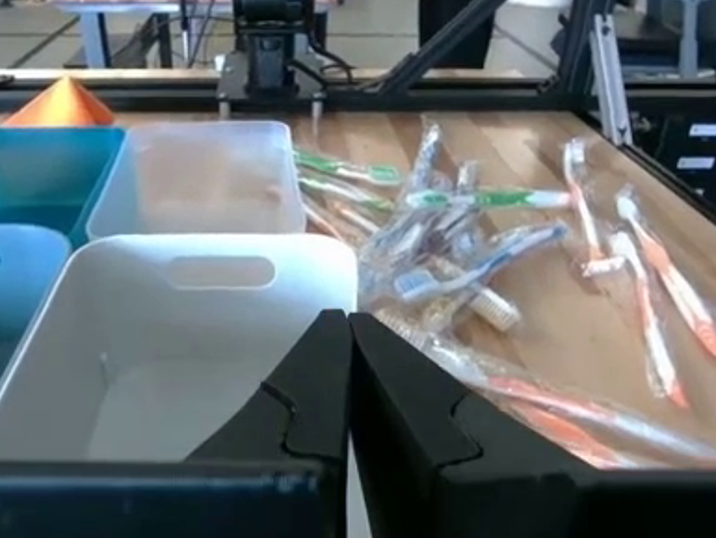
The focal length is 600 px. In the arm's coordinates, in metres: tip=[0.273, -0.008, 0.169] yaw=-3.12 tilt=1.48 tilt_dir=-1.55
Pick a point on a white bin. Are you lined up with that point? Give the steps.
White bin: at (201, 181)
Where the gripper would land, going straight down: below the picture
Gap right in the picture ≈ -0.089 m
Gap up in the picture ≈ 0.400 m
Picture right, in the arm's axes = (cos(yaw), sin(yaw)) = (cos(-3.12), sin(-3.12)) = (-1.000, -0.022)
Picture up, in the arm's axes = (-sin(yaw), cos(yaw)) = (0.022, -1.000)
Move = gap right × picture right + gap up × picture up = -0.089 × (-1.000, -0.022) + 0.400 × (0.022, -1.000) = (0.098, -0.398) m
New position = tip + move = (0.273, -0.008) + (0.098, -0.398) = (0.371, -0.406) m
Length of the move = √(0.098² + (-0.398)²) = 0.410 m
Lined up (within 0.02 m)? 0.410 ≥ 0.02, so no
